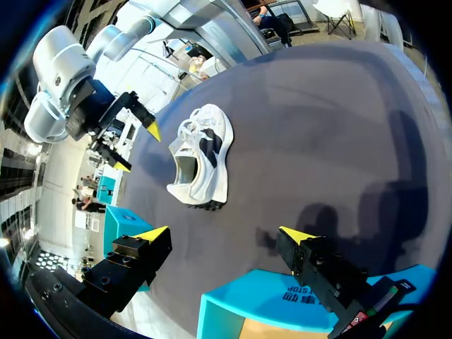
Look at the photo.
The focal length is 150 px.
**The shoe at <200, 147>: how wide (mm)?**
123 millimeters.

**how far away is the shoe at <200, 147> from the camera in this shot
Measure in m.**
0.301 meters.

